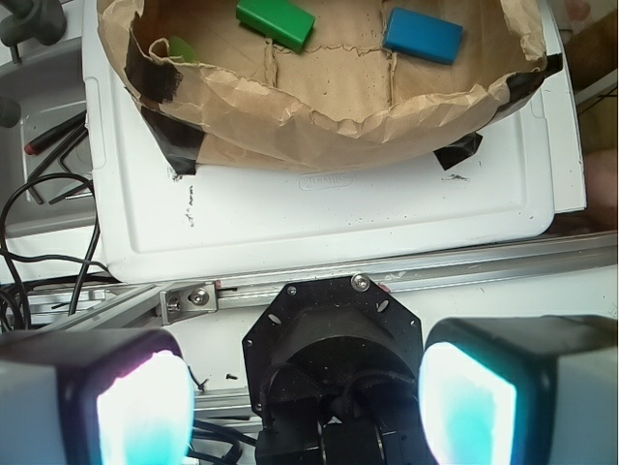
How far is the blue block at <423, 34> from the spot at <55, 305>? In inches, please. roughly 16.4 inches
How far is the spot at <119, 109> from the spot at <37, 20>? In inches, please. roughly 5.2 inches
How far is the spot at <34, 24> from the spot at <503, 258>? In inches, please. roughly 19.9 inches
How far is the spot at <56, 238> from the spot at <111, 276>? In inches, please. roughly 2.7 inches
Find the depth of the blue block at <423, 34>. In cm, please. The blue block at <423, 34> sits about 26.9 centimetres away.
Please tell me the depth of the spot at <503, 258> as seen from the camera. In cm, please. I'd estimate 28.5 centimetres.
